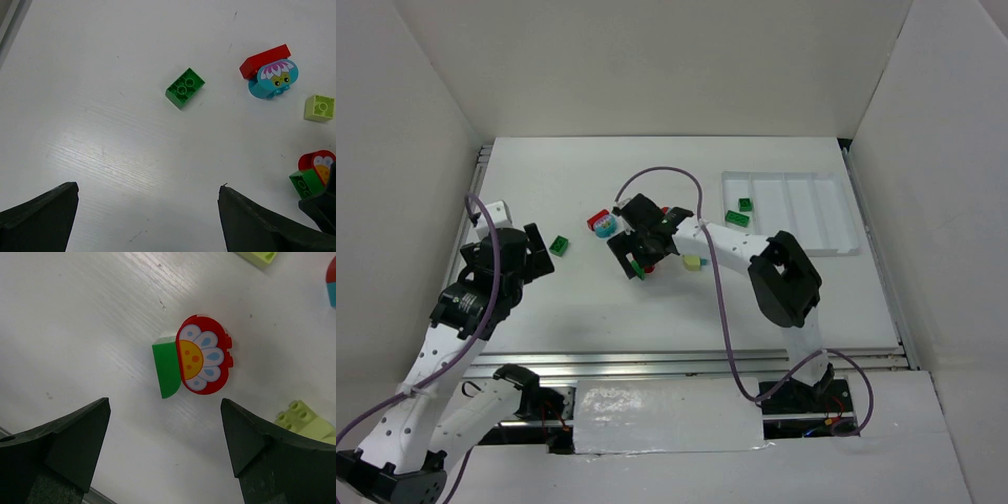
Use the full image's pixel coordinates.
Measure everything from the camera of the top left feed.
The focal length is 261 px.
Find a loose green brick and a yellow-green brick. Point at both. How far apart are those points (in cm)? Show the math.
Loose green brick: pixel (185, 88), depth ≈ 35.6 cm
Yellow-green brick: pixel (320, 108), depth ≈ 37.9 cm
Difference in the image plane ≈ 20.4 cm
Depth difference = 37.9 - 35.6 = 2.3 cm
Total distance = √(difference in the image plane² + depth difference²) = √(20.4² + 2.3²) = 20.5 cm
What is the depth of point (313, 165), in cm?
34.9
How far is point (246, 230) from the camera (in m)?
0.102
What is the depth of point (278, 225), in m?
0.087
